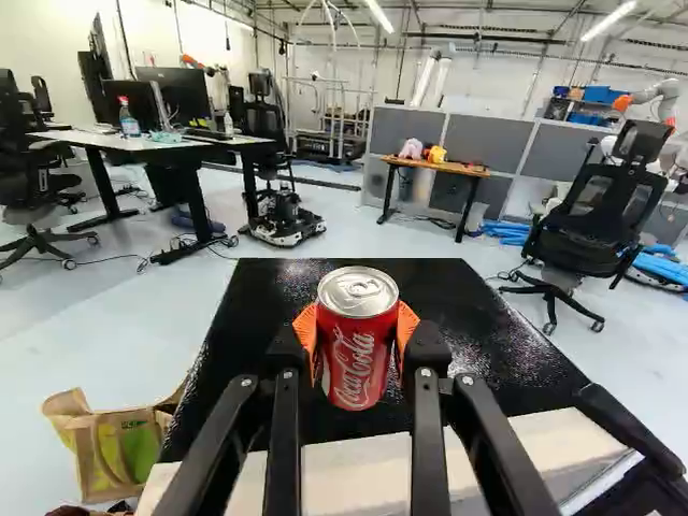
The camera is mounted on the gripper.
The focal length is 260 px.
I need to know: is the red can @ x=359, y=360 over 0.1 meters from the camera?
Yes.

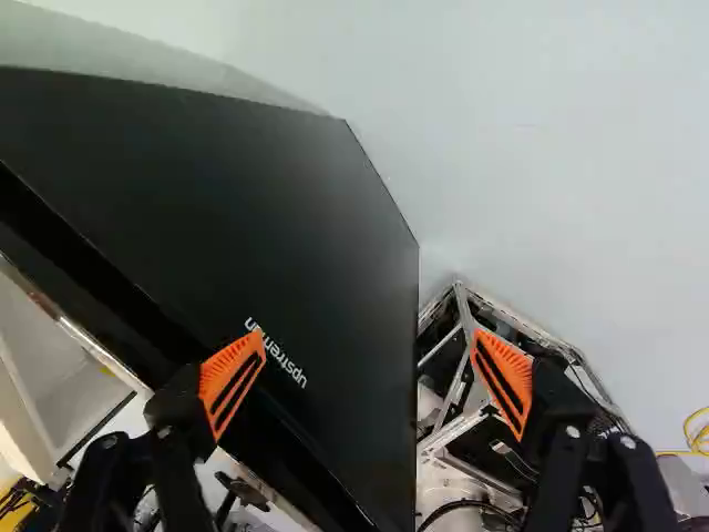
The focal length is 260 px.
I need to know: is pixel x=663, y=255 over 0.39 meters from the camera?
Yes.

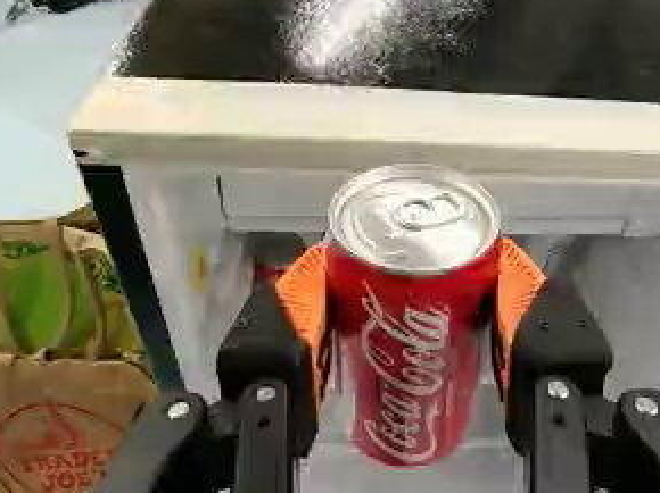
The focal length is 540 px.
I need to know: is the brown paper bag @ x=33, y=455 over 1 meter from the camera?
No.

